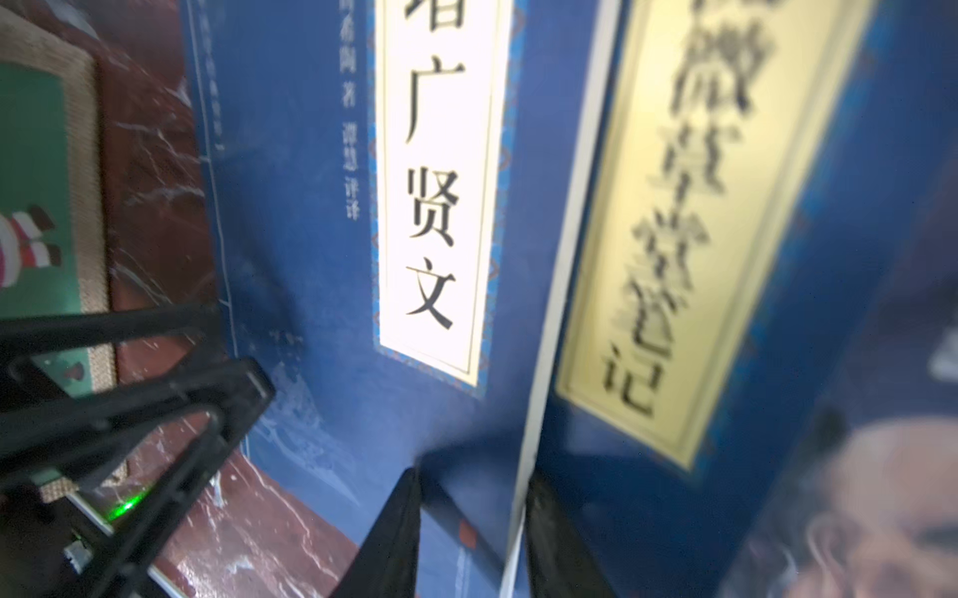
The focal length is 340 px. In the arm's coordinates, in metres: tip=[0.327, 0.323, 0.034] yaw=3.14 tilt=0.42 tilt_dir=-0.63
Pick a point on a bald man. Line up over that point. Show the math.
Bald man: at (866, 549)
Where the gripper would land: (472, 485)
Offset right in the image ~ 0.088 m
Offset up in the image ~ 0.004 m
Image right, in the arm's axes = (cos(yaw), sin(yaw)) = (cos(3.14), sin(3.14)) = (-1.000, 0.002)
Image up, in the arm's axes = (-sin(yaw), cos(yaw)) = (-0.002, -1.000)
Move = offset right * image right + offset up * image up = 0.088 * (-1.000, 0.002) + 0.004 * (-0.002, -1.000) = (-0.088, -0.004) m
Goal = tip + move = (0.327, 0.323) + (-0.088, -0.004) = (0.239, 0.319) m
Distance to move = sqrt((-0.088)**2 + (-0.004)**2) = 0.088 m
Lined up already (within 0.02 m)? 0.088 >= 0.02, so no
